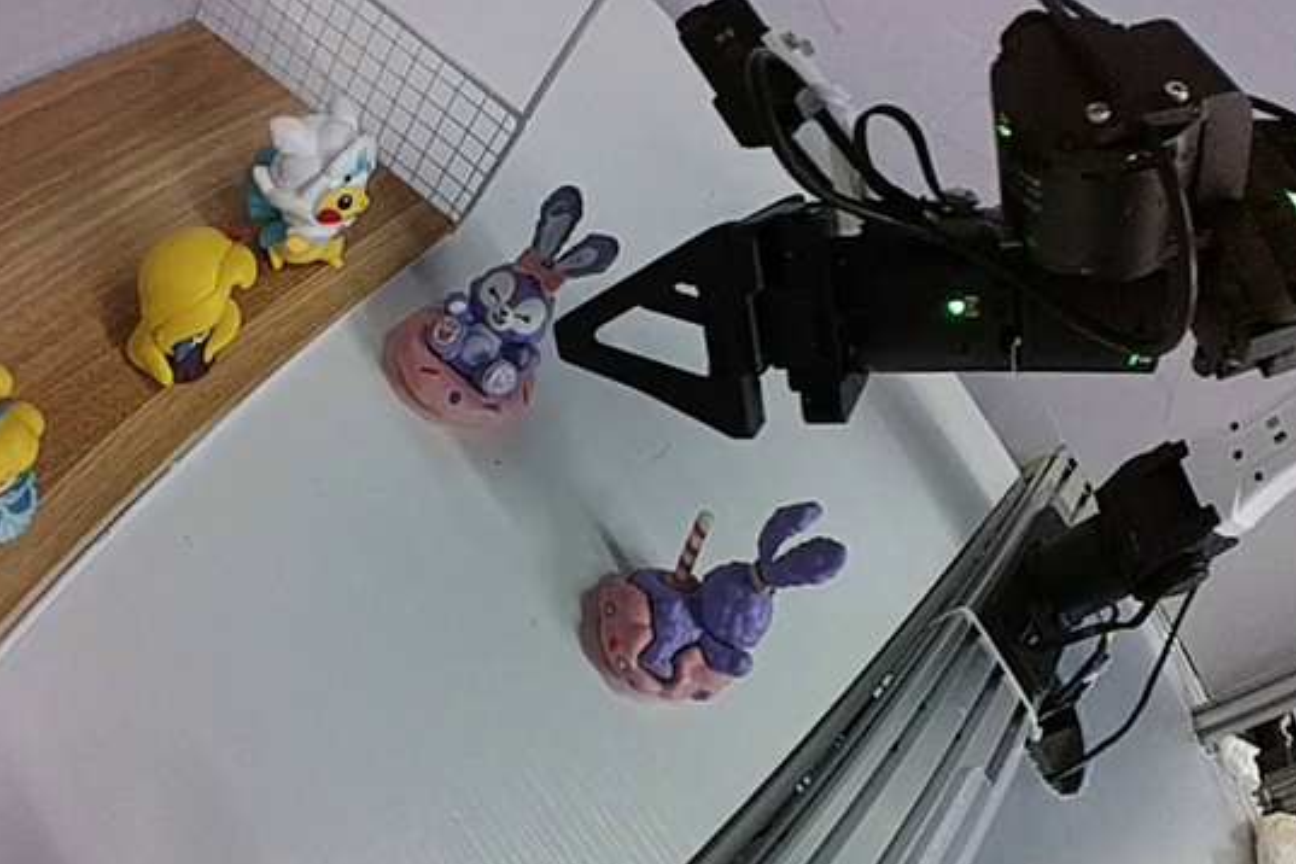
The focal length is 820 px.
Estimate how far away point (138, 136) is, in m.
0.276
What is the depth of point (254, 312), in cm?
27.8
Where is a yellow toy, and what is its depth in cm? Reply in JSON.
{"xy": [189, 317], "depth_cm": 21.7}
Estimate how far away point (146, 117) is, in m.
0.282
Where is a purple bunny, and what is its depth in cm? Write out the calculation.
Pixel: (720, 619)
Edges: (654, 640), (846, 555)
Apparent span = √((846 - 654)² + (640 - 555)²) = 210 px
True span ≈ 7.9 cm
Depth = focal length · true span / apparent span = 820 · 7.9 / 210 = 30.8 cm
